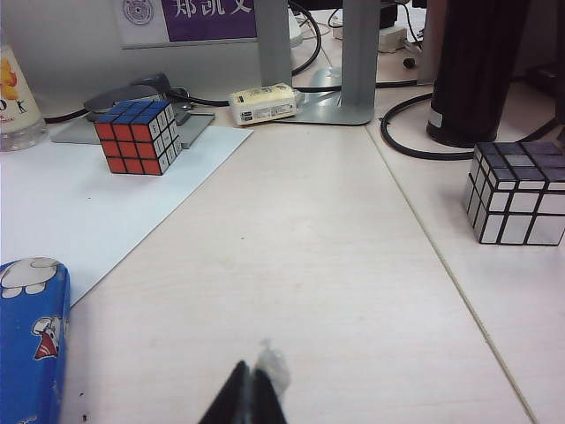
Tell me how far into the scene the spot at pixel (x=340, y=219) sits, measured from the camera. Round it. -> The spot at pixel (x=340, y=219) sits about 34 centimeters away.
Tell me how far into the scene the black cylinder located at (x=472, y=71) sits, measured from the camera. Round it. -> The black cylinder located at (x=472, y=71) sits about 39 centimeters away.
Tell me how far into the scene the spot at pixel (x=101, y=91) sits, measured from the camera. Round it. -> The spot at pixel (x=101, y=91) sits about 55 centimeters away.
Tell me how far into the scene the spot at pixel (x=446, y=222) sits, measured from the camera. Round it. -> The spot at pixel (x=446, y=222) sits about 33 centimeters away.
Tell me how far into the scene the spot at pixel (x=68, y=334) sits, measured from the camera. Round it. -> The spot at pixel (x=68, y=334) sits about 26 centimeters away.
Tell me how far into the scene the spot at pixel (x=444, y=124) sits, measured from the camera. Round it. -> The spot at pixel (x=444, y=124) sits about 43 centimeters away.
